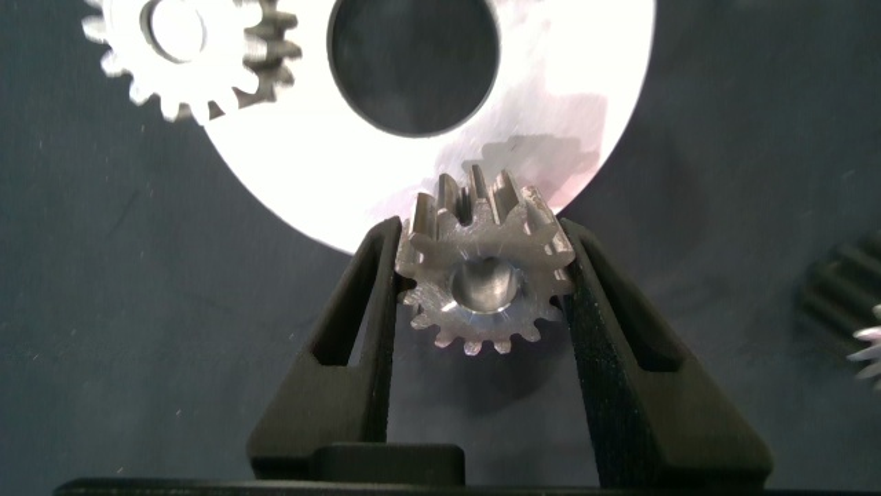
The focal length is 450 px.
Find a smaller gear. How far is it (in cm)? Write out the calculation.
Location: (481, 281)
Edges: (401, 240), (571, 285)
Apparent span = √((571 - 401)² + (285 - 240)²) = 176 px
Physical span ≈ 4.1 cm
Depth = focal length · physical span / apparent span = 450 · 4.1 / 176 = 10.5 cm
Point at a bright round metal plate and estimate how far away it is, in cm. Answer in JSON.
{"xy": [552, 124], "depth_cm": 14.1}
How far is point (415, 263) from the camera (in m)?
0.10
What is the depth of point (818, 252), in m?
0.17
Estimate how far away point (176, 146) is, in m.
0.15
